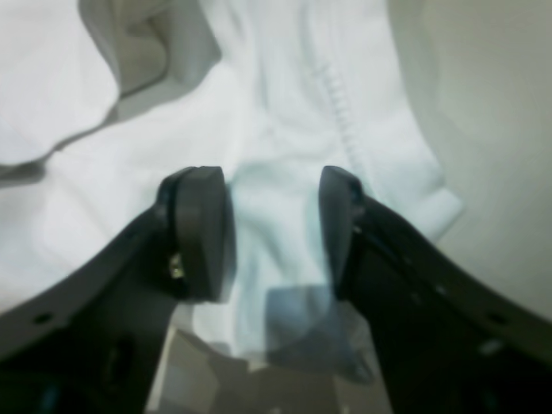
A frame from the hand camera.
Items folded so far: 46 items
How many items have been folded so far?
So far, 46 items have been folded.
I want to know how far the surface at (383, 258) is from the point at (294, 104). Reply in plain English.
Straight-line distance, the surface at (383, 258) to the point at (294, 104): 7.4 cm.
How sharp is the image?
Soft and rather blurry
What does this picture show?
A close-up view of two dark gripper fingers at a crumpled, pale piece of fabric lying on a plain surface.
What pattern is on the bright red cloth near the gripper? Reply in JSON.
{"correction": "The cloth near the gripper is not bright red; it is a plain white or very pale blue.", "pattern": null}
